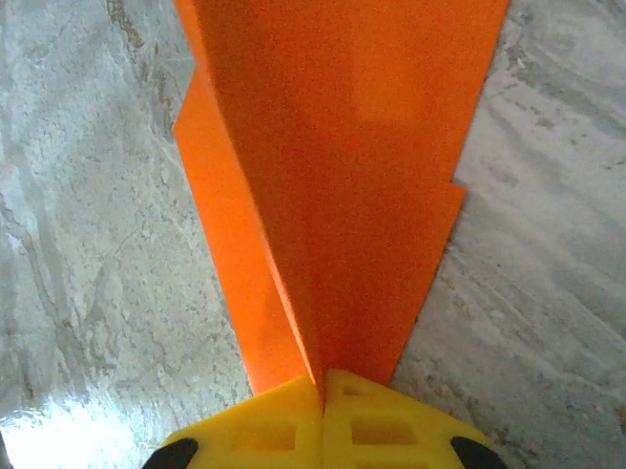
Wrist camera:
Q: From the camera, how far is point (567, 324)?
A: 72 millimetres.
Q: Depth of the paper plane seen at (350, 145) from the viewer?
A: 98 millimetres.
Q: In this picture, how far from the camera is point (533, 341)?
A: 75 millimetres.
